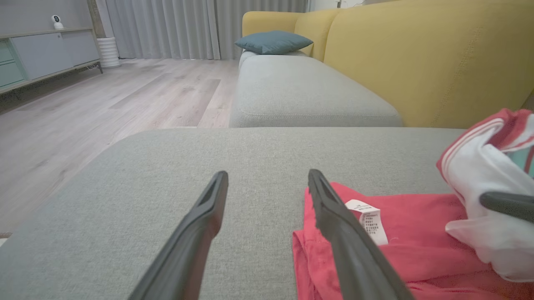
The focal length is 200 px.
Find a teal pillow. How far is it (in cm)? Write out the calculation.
Pixel: (277, 42)
Endpoints: (235, 42), (313, 42)
Size in pixels = 313 - 235 = 78 px
Real size ≈ 64.7 cm
Depth = focal length * real size / size in pixels = 200 * 64.7 / 78 = 165.9 cm
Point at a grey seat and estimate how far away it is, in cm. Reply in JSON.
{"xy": [78, 253], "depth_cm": 19.7}
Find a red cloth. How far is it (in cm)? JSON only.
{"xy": [444, 273], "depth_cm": 16.2}
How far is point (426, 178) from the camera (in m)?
0.287
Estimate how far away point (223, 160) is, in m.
0.326
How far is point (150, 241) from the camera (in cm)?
20.7
